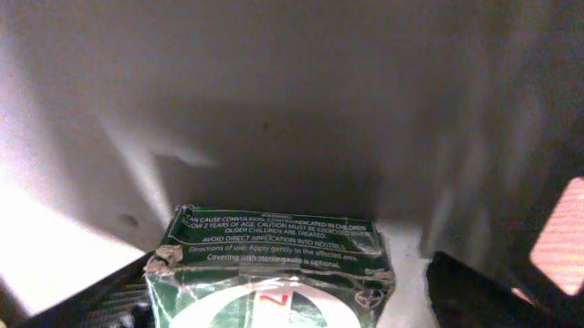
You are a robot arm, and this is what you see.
Judging by eye, the point at (25, 63) is 3.1 inches from the camera.
The point at (292, 134) has a depth from the camera of 3.5 inches.
Looking through the camera, the point at (223, 279) is about 2.9 inches away.
The distance separating the point at (292, 134) and the point at (392, 195) is roughly 1.6 inches.
Taking depth into account, the point at (253, 88) and the point at (180, 290) are 2.2 inches apart.
The distance from the camera to the point at (392, 195) is 3.9 inches.
In this image, the depth of the point at (253, 88) is roughly 3.2 inches.
Judging by eye, the point at (180, 290) is 2.9 inches from the camera.
